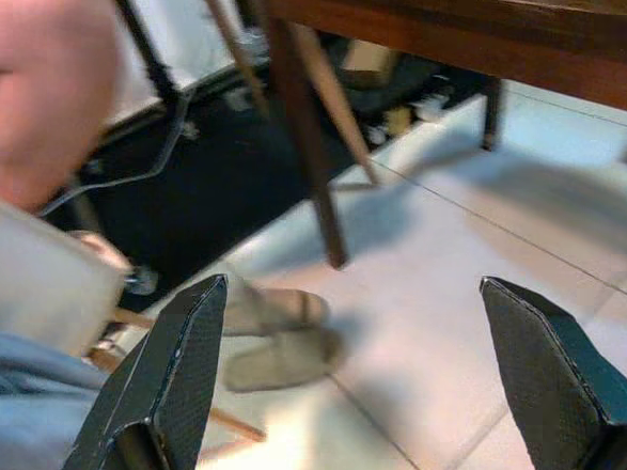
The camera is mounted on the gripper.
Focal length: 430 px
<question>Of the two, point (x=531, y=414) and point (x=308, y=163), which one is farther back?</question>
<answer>Point (x=308, y=163)</answer>
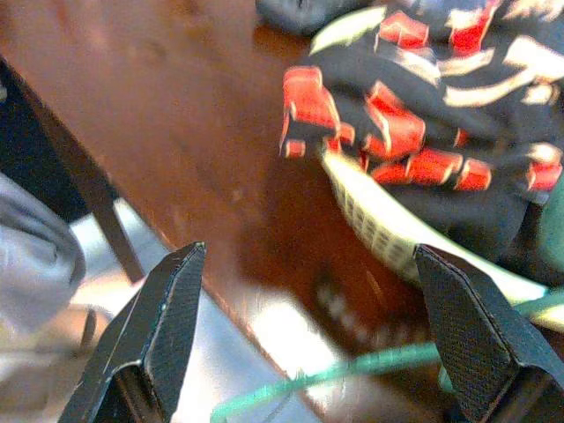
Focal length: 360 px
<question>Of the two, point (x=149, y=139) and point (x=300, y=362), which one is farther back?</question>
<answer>Point (x=149, y=139)</answer>
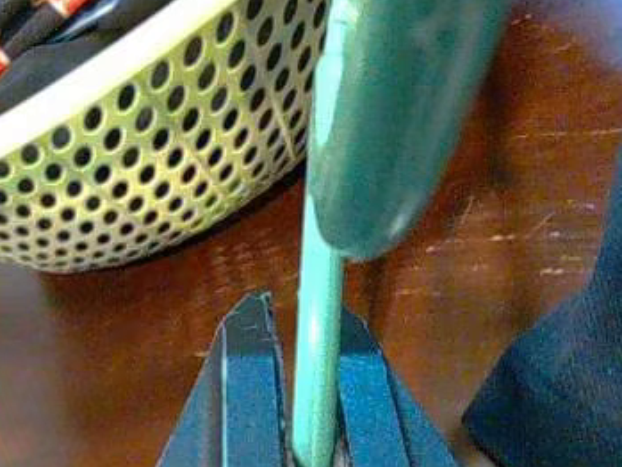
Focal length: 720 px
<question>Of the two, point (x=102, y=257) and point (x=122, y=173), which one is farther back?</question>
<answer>Point (x=102, y=257)</answer>
